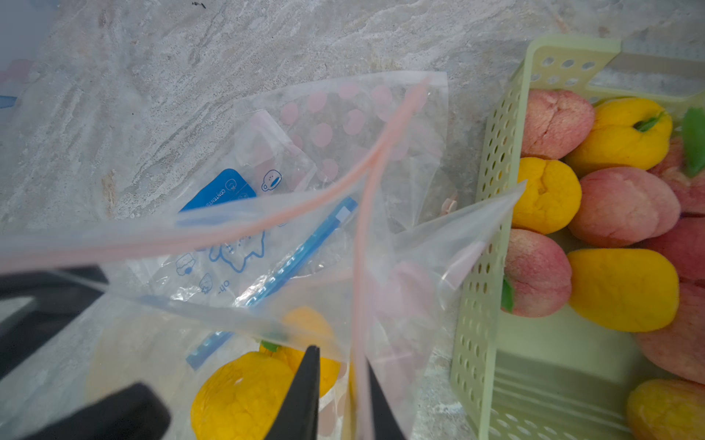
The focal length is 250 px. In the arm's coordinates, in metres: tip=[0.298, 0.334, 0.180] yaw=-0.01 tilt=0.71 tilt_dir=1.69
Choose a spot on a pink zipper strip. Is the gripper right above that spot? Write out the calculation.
Pink zipper strip: pixel (358, 266)
Spot straight below the gripper: (356, 313)
Error right in the image ≈ 0.004 m
Error up in the image ≈ 0.044 m
Image right, in the arm's axes = (cos(yaw), sin(yaw)) = (cos(-0.01), sin(-0.01)) = (1.000, -0.010)
Image up, in the arm's axes = (-sin(yaw), cos(yaw)) = (0.010, 1.000)
Move = error right × image right + error up × image up = 0.004 × (1.000, -0.010) + 0.044 × (0.010, 1.000) = (0.004, 0.044) m
Goal = tip + move = (0.298, 0.334) + (0.004, 0.044) = (0.302, 0.378) m
Length of the move = √(0.004² + 0.044²) = 0.044 m
Lined up (within 0.02 m)? 0.044 ≥ 0.02, so no
